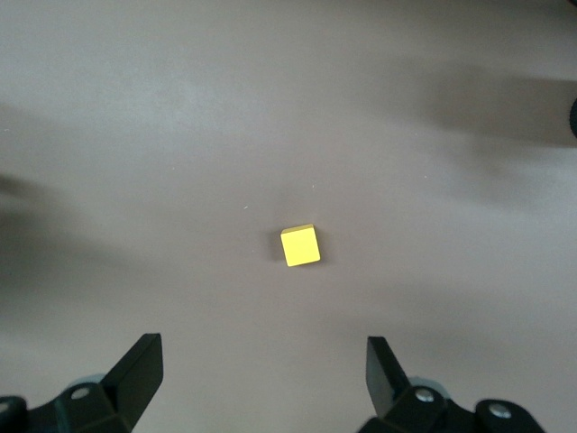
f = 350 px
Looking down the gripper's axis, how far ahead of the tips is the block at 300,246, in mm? ~347mm
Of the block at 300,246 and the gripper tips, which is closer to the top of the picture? the block at 300,246
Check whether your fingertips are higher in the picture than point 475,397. yes
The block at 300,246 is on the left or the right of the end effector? right
